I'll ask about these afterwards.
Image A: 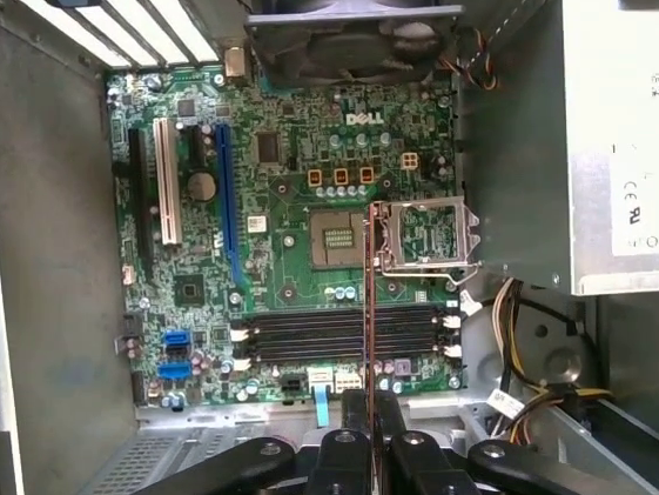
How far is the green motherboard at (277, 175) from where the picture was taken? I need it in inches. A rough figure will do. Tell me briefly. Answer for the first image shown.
Its depth is about 13 in.

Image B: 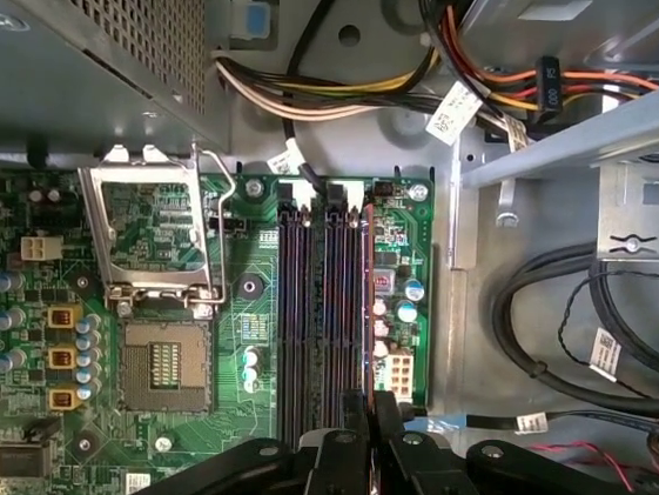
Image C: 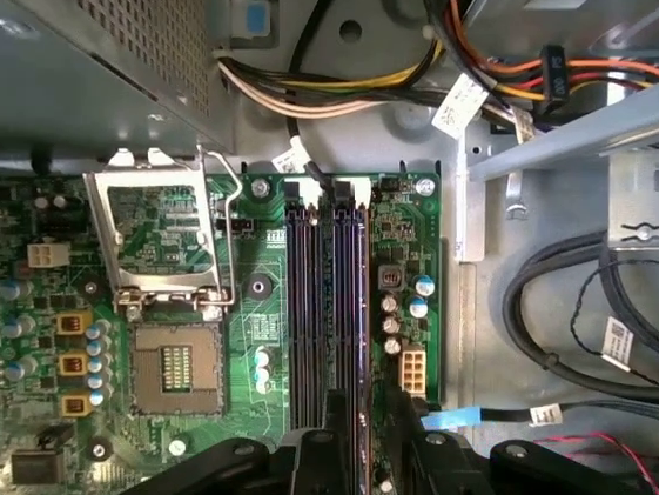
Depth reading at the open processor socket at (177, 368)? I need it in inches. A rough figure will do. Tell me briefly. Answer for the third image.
Estimated at 8 in.

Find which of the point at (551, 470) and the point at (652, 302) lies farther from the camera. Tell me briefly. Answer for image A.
The farther one is the point at (652, 302).

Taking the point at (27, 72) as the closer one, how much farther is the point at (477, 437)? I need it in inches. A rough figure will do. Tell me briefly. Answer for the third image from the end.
About 2 in.

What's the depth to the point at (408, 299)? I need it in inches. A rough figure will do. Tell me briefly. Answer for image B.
8 in from the camera.

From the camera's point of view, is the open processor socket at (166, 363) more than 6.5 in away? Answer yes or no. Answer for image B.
yes

